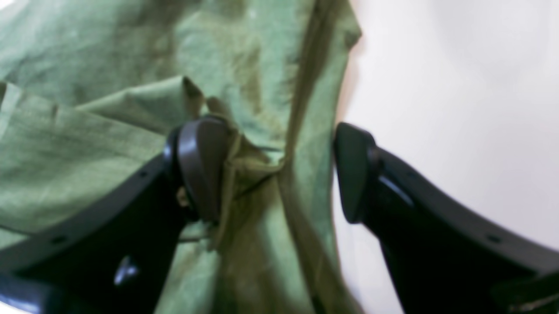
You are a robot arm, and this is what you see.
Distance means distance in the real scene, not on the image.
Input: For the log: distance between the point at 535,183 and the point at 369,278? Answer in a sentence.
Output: It comes to 8.7 centimeters.
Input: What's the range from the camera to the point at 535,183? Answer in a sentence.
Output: Its depth is about 10.7 centimeters.
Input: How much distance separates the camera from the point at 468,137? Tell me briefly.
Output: About 10.6 centimeters from the camera.
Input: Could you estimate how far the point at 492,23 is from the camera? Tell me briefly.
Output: Somewhere near 10.5 centimeters.
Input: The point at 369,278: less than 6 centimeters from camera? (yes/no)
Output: No.
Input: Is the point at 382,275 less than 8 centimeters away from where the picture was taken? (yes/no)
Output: No.
